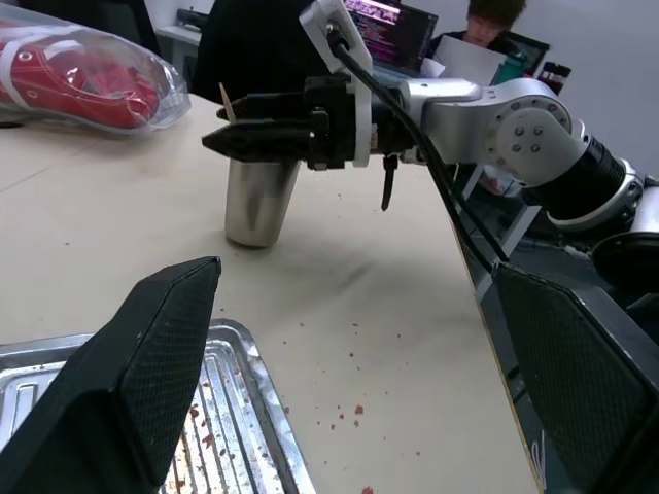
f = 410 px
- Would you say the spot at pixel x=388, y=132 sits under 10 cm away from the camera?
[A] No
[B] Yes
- [A]
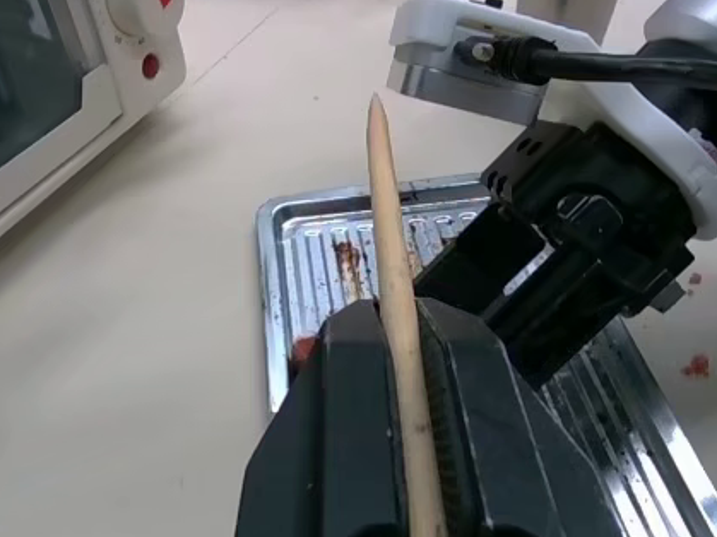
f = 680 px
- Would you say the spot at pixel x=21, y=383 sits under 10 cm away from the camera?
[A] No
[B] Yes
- [A]
